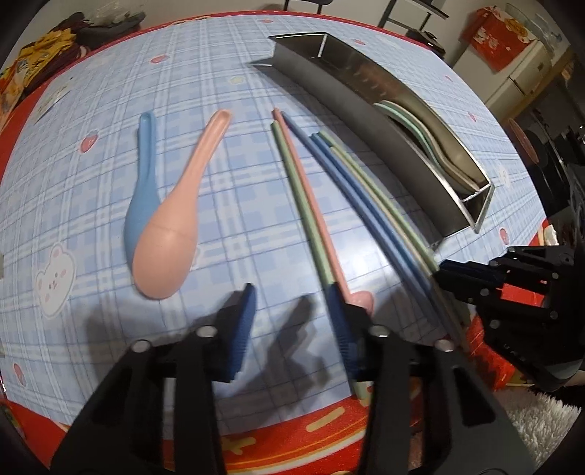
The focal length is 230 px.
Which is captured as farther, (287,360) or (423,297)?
(423,297)

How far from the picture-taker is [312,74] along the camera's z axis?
183 mm

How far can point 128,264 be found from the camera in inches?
4.64

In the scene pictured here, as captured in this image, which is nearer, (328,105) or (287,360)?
(287,360)

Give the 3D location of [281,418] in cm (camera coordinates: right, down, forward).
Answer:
(-0.7, 11.9, 11.0)

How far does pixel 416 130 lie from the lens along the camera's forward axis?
0.626 ft

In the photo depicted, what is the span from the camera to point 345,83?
0.539ft

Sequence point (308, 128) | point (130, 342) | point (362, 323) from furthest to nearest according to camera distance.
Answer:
point (308, 128), point (130, 342), point (362, 323)

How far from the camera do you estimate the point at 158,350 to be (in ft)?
0.219

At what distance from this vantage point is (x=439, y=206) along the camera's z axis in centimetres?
16.2

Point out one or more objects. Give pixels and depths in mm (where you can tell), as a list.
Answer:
- red box [501,33]
- blue spoon [140,190]: 130 mm
- pink spoon [171,227]: 117 mm

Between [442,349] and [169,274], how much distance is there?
0.139 meters

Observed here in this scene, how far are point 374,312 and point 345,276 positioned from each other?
0.034 m

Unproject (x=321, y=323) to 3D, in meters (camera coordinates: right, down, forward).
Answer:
(0.018, 0.057, 0.136)

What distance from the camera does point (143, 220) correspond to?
0.115 metres

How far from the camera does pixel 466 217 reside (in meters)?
0.139

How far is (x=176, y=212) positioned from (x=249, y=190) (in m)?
0.055
